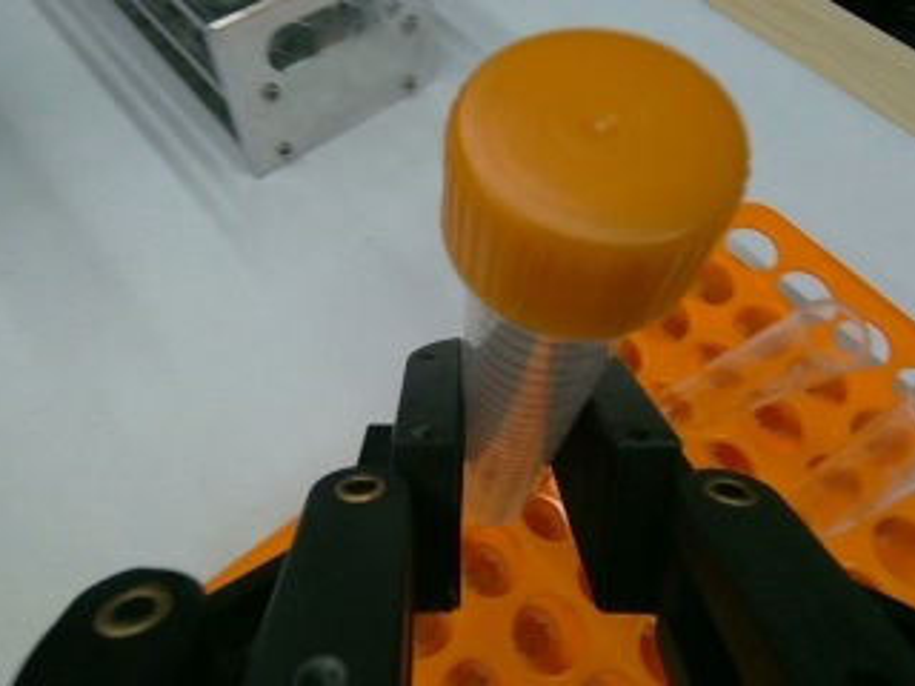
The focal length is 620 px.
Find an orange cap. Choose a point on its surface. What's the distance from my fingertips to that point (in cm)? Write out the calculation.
Where the fingertips would meet: at (494, 379), depth ≈ 11.2 cm
Orange cap: at (599, 150), depth ≈ 4.0 cm
Ahead = object depth - fingertip depth = 4.0 - 11.2 = -7.2 cm
Right of the fingertips ≈ 0.1 cm
Down from the fingertips ≈ -1.9 cm
Total distance = √(ahead² + right² + down²) = √((-7.2)² + 0.1² + (-1.9)²) = 7.4 cm
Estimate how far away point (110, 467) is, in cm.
21.5
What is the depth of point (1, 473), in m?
0.213
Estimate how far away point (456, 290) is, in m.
0.252
